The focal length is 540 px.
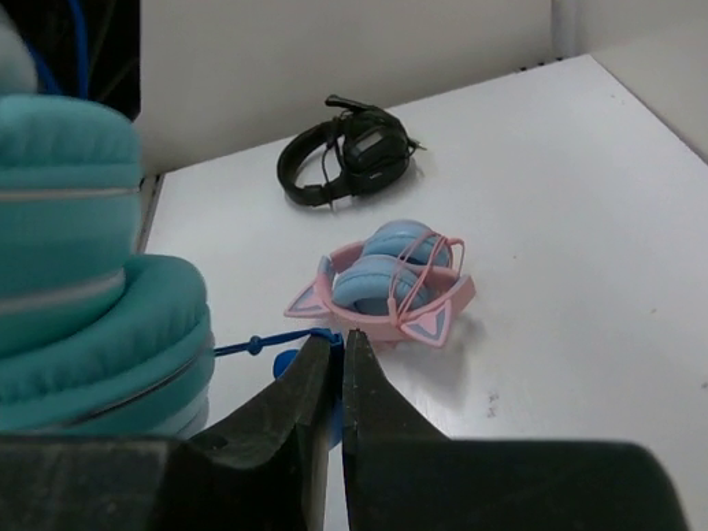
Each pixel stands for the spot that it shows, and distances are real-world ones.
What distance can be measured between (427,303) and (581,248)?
0.183 meters

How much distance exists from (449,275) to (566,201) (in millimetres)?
201

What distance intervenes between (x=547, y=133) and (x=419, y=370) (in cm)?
38.7

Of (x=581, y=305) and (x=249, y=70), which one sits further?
(x=249, y=70)

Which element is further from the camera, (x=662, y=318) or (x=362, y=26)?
(x=362, y=26)

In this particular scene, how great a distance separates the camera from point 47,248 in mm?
120

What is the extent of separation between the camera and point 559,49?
86.9cm

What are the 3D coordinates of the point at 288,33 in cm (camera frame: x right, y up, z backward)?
(-9.9, 35.0, -81.5)

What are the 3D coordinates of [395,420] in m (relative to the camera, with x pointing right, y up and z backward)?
(0.006, -0.024, -0.083)

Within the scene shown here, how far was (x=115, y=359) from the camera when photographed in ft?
0.442

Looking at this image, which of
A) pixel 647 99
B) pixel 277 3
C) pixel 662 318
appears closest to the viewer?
pixel 662 318

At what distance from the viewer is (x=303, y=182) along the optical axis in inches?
29.97

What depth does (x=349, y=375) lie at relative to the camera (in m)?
0.106

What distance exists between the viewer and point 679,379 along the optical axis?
16.76 inches

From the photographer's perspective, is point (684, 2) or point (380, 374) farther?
point (684, 2)

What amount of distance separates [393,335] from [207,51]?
0.573 metres

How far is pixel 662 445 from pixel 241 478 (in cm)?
44.1

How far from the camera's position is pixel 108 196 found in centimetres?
13.0

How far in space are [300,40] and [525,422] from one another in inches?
25.58

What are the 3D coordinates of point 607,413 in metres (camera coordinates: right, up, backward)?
(0.202, -0.119, -0.422)

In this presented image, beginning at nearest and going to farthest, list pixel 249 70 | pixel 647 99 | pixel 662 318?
pixel 662 318, pixel 647 99, pixel 249 70

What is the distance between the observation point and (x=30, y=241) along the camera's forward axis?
117 millimetres

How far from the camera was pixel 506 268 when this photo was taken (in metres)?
0.556
